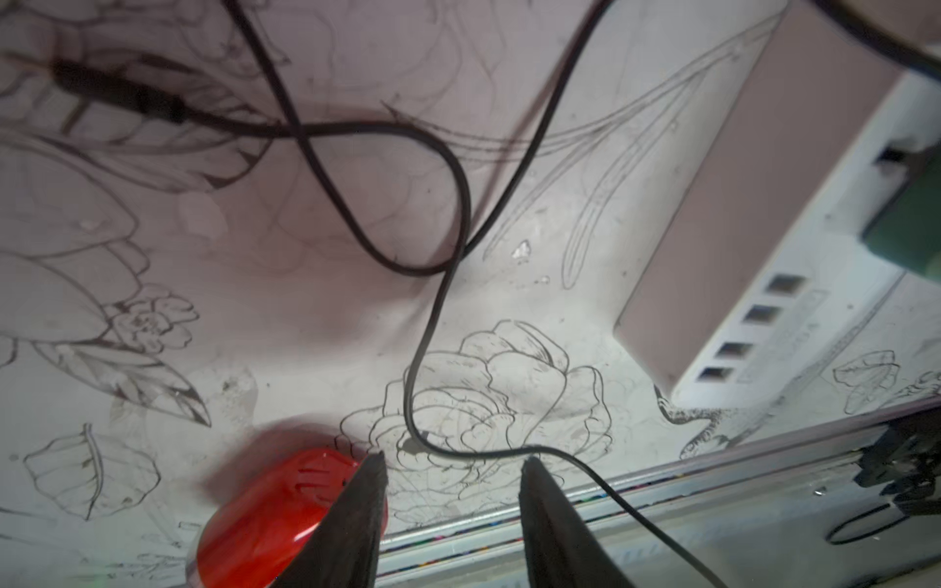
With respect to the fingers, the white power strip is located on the right.
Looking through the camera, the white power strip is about 0.09 metres away.
